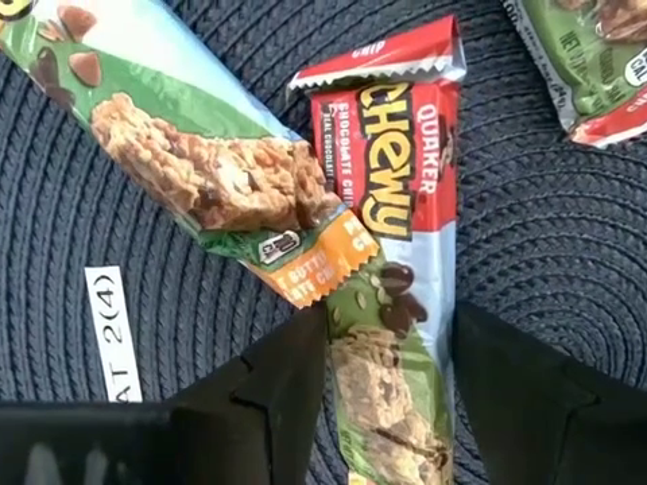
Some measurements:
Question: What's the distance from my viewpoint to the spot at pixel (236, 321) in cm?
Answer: Approximately 12.2 cm.

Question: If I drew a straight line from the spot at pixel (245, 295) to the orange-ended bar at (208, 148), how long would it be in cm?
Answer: Approximately 4.4 cm.

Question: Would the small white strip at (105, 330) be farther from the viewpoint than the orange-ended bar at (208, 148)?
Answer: Yes.

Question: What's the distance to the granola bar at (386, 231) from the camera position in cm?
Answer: Approximately 9.2 cm.

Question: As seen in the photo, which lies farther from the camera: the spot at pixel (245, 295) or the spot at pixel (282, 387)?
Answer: The spot at pixel (245, 295).

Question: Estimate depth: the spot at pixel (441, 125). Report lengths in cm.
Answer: Approximately 8.2 cm.

